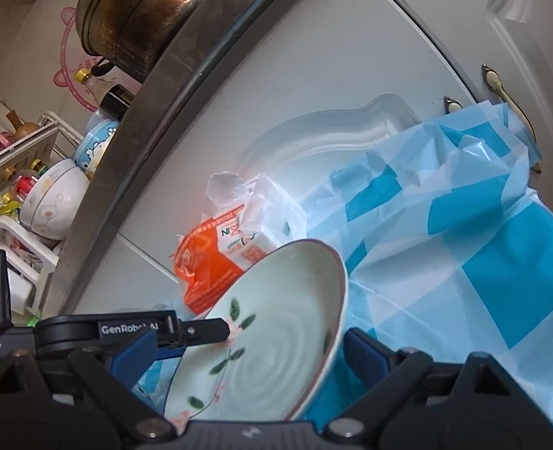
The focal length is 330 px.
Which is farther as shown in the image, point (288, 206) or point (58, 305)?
point (58, 305)

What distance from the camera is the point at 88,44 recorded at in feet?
1.38

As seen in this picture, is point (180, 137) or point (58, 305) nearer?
point (180, 137)

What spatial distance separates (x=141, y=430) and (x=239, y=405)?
0.520ft

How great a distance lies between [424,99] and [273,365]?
0.25 meters

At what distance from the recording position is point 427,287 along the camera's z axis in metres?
0.15

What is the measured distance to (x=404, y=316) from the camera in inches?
5.75

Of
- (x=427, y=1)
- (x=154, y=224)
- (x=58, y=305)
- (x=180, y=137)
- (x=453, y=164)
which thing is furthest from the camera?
(x=58, y=305)

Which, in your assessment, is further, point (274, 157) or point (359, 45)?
point (274, 157)

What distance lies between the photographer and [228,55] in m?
0.26

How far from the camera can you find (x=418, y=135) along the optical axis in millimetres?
240

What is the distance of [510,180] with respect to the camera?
0.13 m

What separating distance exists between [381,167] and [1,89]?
1263 mm

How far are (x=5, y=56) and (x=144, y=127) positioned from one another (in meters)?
1.03

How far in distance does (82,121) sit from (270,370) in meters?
0.98

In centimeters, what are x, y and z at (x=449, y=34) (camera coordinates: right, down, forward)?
(15.4, -16.9, 22.1)

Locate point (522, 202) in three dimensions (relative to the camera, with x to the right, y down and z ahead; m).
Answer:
(0.120, -0.014, 0.126)

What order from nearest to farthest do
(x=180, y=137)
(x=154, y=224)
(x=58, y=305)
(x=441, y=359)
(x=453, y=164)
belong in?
(x=441, y=359) → (x=453, y=164) → (x=180, y=137) → (x=154, y=224) → (x=58, y=305)

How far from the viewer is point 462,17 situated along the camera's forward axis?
210 millimetres

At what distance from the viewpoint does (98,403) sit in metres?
0.06

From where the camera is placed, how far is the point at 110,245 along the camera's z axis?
402mm

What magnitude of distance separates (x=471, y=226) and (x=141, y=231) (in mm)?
355

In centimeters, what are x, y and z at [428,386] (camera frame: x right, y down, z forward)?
(4.2, 4.2, 7.4)
